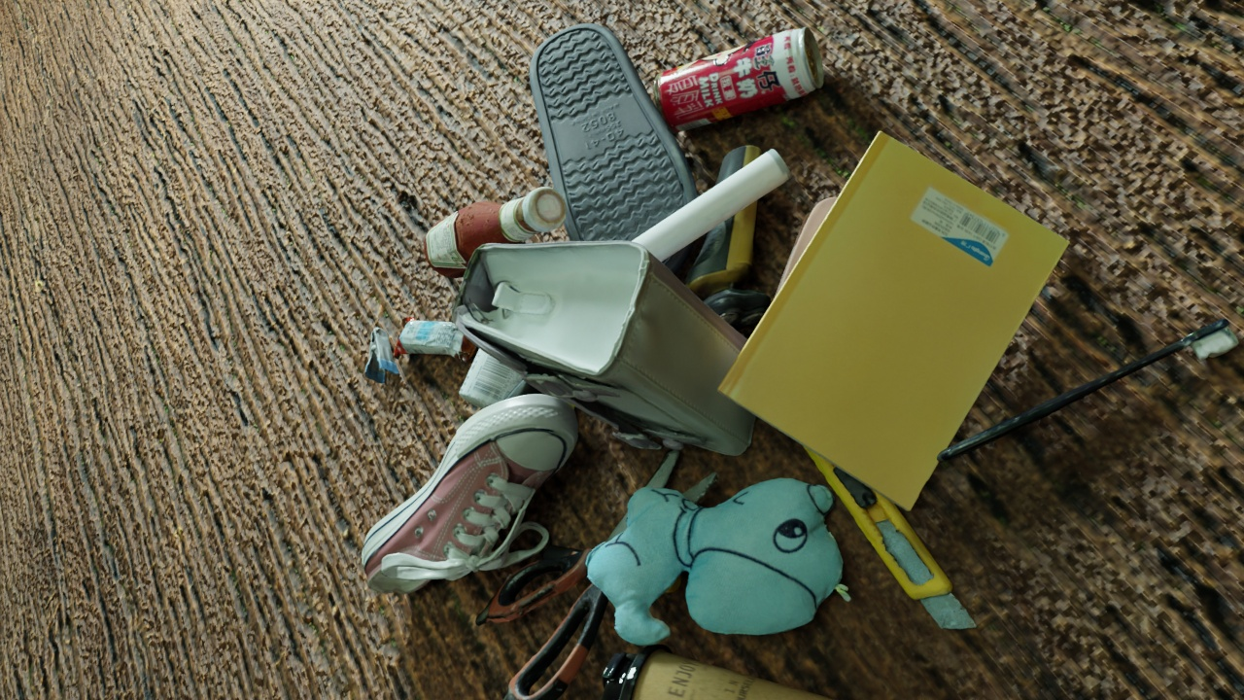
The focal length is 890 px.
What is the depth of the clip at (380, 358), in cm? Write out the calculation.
Edges: (371, 333), (385, 381)
Real size across the line of sight ~ 4.9 cm
Size in pixels = sqrt((385 - 371)**2 + (381 - 333)**2) = 50 px
Depth = focal length * real size / size in pixels = 890 * 4.9 / 50 = 87.2 cm
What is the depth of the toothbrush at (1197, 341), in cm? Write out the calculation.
Edges: (937, 458), (1232, 333)
Real size across the line of sight ~ 19.3 cm
Size in pixels = sqrt((1232 - 937)**2 + (458 - 333)**2) = 320 px
Depth = focal length * real size / size in pixels = 890 * 19.3 / 320 = 53.7 cm
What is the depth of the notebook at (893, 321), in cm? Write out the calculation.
Edges: (972, 184), (812, 452)
Real size across the line of sight ~ 20.2 cm
Size in pixels = sqrt((972 - 812)**2 + (452 - 184)**2) = 312 px
Depth = focal length * real size / size in pixels = 890 * 20.2 / 312 = 57.6 cm
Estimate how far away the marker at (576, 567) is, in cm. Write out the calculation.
Edges: (544, 567), (684, 582)
Real size across the line of sight ~ 10.5 cm
Size in pixels = sqrt((684 - 544)**2 + (582 - 567)**2) = 141 px
Depth = focal length * real size / size in pixels = 890 * 10.5 / 141 = 66.3 cm
